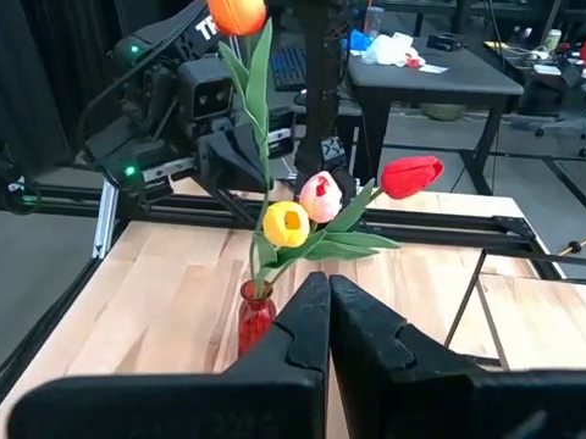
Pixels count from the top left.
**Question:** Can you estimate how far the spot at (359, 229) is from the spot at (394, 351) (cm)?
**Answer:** Around 66.5 centimetres.

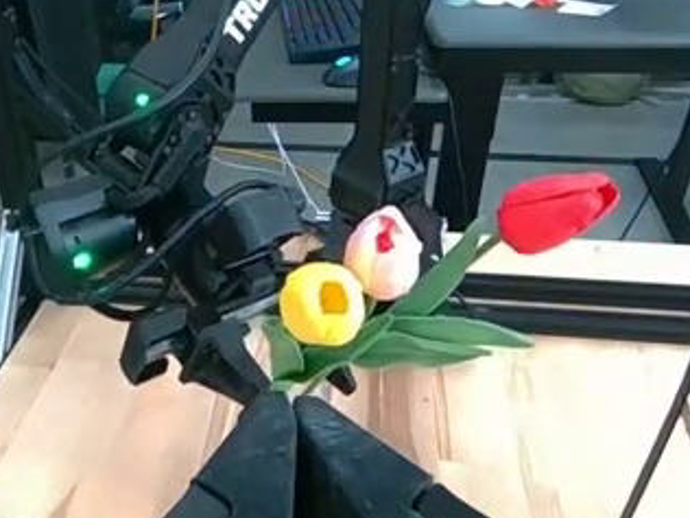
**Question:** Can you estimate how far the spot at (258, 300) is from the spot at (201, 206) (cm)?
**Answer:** Around 7.2 centimetres.

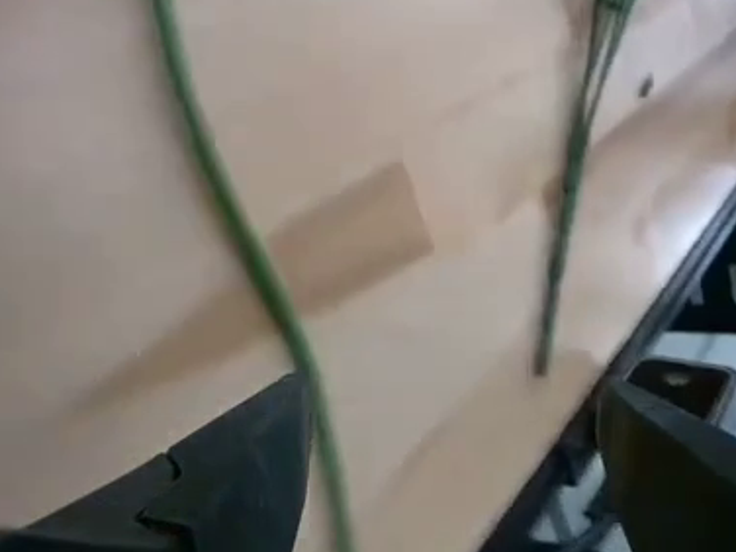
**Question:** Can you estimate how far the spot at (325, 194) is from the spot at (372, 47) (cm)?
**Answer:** Around 4.8 centimetres.

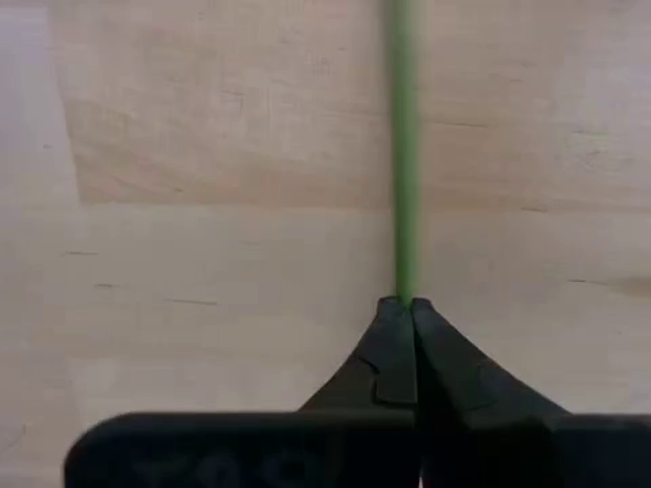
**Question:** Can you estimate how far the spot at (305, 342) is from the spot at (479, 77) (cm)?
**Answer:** Around 6.1 centimetres.

